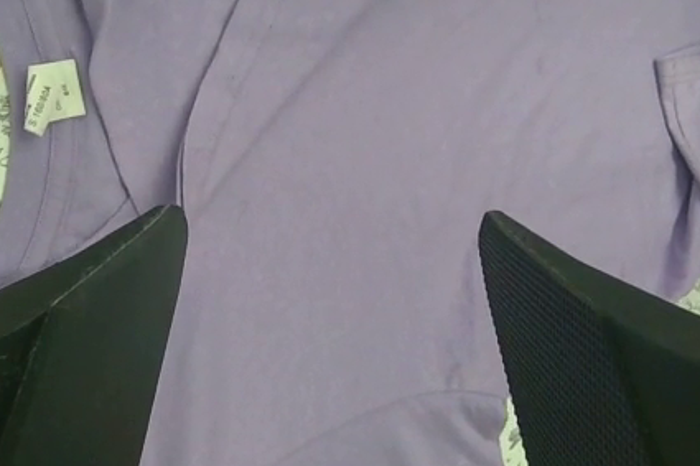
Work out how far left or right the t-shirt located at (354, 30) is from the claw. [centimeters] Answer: Right: 1.2 cm
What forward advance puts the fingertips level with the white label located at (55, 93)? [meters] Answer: About 0.108 m
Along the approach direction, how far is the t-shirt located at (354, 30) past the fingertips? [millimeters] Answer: About 194 mm
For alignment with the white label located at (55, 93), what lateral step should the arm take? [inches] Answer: Left: 4.6 in
